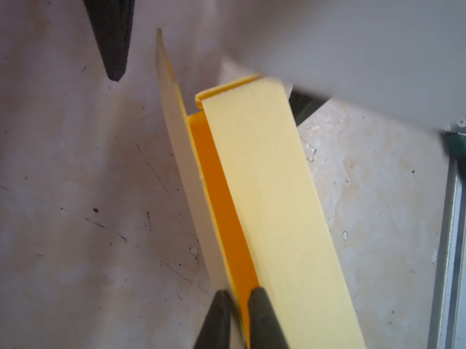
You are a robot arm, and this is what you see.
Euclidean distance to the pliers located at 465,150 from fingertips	0.280 metres
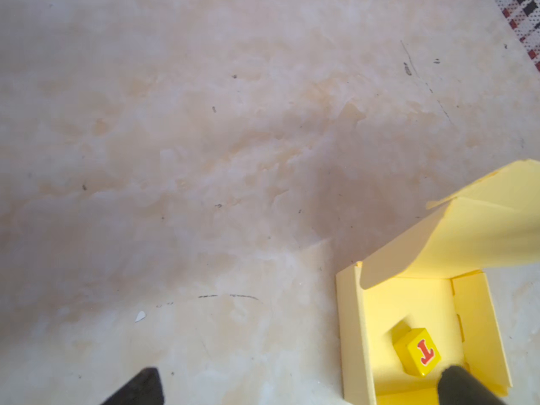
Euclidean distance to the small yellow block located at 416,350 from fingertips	0.206 metres
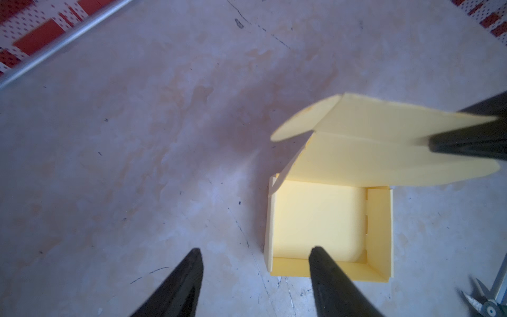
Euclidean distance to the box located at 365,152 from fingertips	0.109 metres
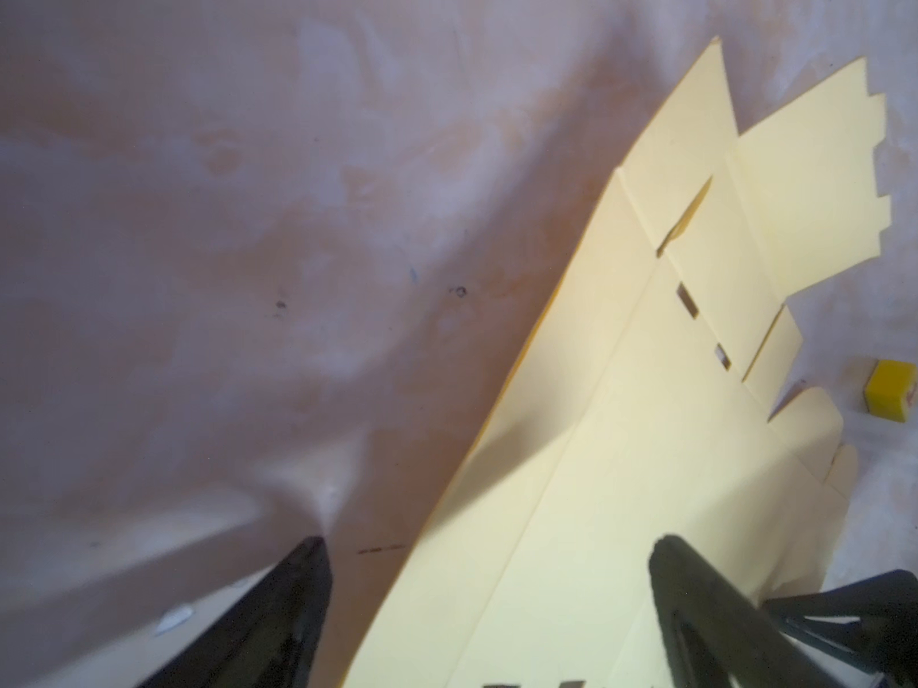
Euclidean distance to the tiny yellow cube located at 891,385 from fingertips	0.323 metres
